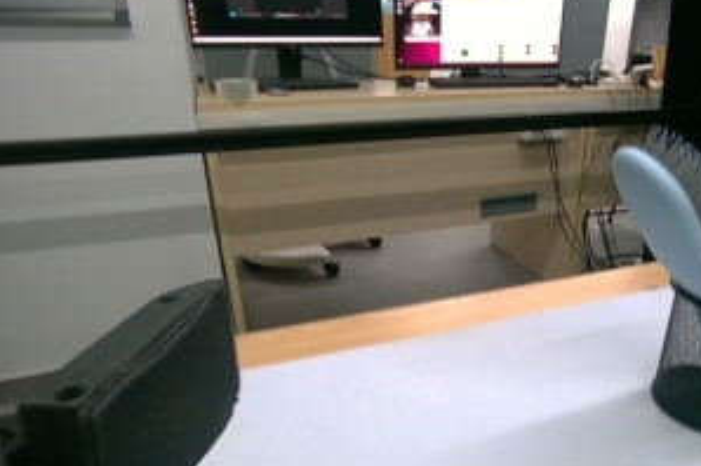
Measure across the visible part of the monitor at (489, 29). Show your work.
Physical size ≈ 60.0 cm
Edge pixels: (396, 29), (561, 29)
Size in the image = 561 − 396 = 165 px
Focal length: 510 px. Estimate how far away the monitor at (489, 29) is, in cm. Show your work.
Depth = focal length × physical size ÷ size in the image = 510 × 60.0 ÷ 165 = 185.5 cm
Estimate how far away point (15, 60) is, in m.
1.085
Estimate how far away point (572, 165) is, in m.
1.729
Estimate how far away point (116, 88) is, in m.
1.169
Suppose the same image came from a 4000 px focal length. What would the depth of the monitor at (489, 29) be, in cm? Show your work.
Depth = focal length × physical size ÷ size in the image = 4000 × 60.0 ÷ 165 = 1454.5 cm
